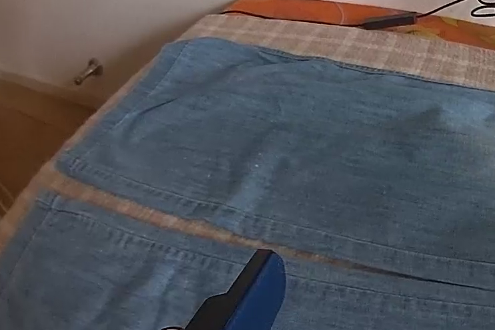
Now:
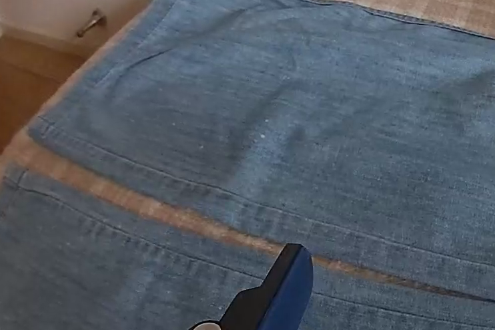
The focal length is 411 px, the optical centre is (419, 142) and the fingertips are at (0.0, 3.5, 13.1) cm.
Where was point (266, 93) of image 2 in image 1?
[257, 132]
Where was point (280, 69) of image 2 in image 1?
[268, 114]
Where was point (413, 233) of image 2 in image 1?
[372, 233]
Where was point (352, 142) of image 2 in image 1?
[325, 168]
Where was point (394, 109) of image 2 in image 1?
[358, 143]
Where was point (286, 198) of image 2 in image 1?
[276, 210]
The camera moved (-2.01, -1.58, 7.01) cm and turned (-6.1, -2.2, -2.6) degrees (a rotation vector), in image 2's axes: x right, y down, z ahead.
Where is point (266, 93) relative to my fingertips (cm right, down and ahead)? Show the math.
Same point in image 1: (257, 132)
Lens distortion: too large to triangulate
Depth ≈ 26.8 cm
Right of the camera ≈ -10.5 cm
Down from the camera ≈ -3.4 cm
Offset = (right, down, depth) - fingertips = (-10.5, -3.4, 26.8) - (0.0, 3.5, 13.1) = (-10.5, -6.9, 13.7) cm
If I closed now, would that point be between the fingertips? no
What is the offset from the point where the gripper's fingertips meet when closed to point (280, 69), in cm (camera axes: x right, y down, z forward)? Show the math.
Same point in image 1: (268, 114)
Lens distortion: small
With the camera's turn undone = (268, 114) rotated by (6.1, 2.2, 2.6) degrees = (286, 64)
Disparity in x = 286 - 280 = 6 px, too small to triangulate
Depth ≈ 28.6 cm
Right of the camera ≈ -10.2 cm
Down from the camera ≈ -5.3 cm
Offset = (right, down, depth) - fingertips = (-10.2, -5.3, 28.6) - (0.0, 3.5, 13.1) = (-10.2, -8.8, 15.5) cm
If I closed now, would that point be between the fingertips? no
